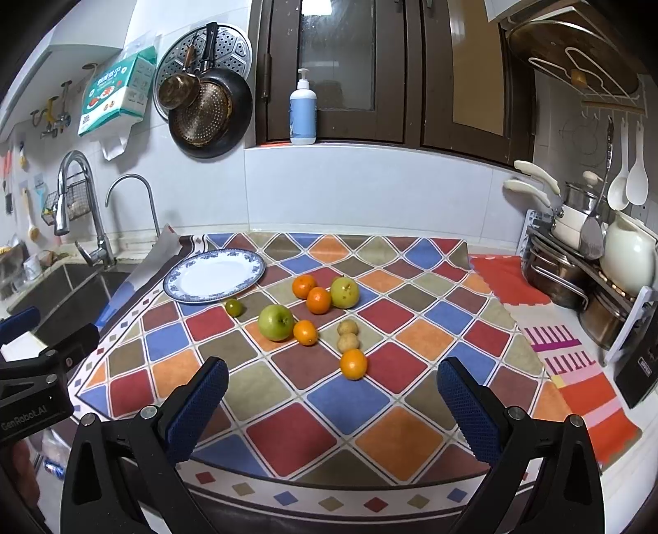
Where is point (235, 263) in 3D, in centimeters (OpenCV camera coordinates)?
(-21.1, -4.2, 52.2)

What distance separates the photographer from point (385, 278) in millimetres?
491

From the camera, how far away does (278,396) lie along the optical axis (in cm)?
25.7

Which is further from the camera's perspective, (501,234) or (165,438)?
(501,234)

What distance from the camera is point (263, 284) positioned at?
0.46 metres

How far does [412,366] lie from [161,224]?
0.71 meters

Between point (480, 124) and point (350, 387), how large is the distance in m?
0.67

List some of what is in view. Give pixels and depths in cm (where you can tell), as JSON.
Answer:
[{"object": "big green apple", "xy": [276, 323], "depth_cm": 31.5}, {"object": "soap bottle", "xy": [303, 109], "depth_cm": 44.9}, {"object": "rack", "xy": [584, 271]}, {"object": "small green fruit", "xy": [233, 307], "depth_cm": 36.7}]

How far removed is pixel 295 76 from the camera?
453 millimetres

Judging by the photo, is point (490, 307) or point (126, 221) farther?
point (126, 221)

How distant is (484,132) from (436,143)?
0.484 ft

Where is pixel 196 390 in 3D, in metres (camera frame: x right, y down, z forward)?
(-0.050, 0.039, 0.077)

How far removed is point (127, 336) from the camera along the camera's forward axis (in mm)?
310

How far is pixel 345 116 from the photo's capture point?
1.662 ft

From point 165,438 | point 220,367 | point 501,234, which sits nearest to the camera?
point 165,438

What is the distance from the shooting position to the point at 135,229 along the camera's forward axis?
60.4cm

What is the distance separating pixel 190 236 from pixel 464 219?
27.29 inches

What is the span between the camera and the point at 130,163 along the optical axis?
495 millimetres
